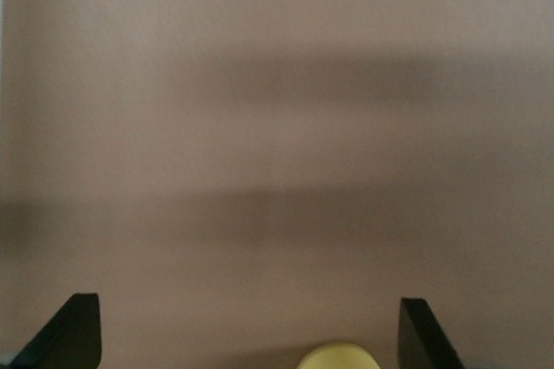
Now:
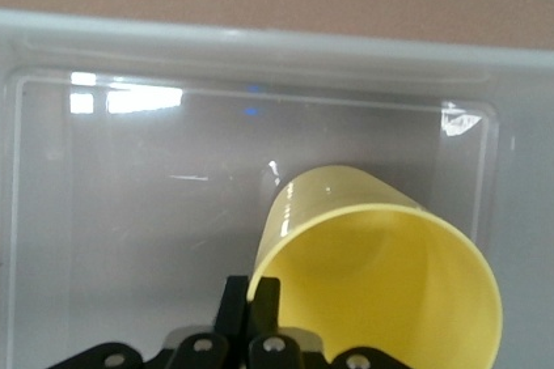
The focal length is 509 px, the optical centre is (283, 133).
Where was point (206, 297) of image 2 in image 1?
out of view
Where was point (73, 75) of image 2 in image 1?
out of view
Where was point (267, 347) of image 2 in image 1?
on the gripper
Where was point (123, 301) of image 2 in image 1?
out of view
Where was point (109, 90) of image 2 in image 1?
out of view
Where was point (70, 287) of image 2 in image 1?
out of view
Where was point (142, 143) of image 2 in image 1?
out of view
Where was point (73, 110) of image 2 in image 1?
out of view
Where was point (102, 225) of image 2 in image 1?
out of view
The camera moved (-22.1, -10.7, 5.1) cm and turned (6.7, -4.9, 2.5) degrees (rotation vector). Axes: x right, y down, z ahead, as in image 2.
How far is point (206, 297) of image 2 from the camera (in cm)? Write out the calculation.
In image 1: out of view, so can't triangulate
Depth ~ 23.3 cm
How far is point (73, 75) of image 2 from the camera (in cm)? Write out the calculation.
In image 1: out of view, so can't triangulate
Depth ~ 22.3 cm
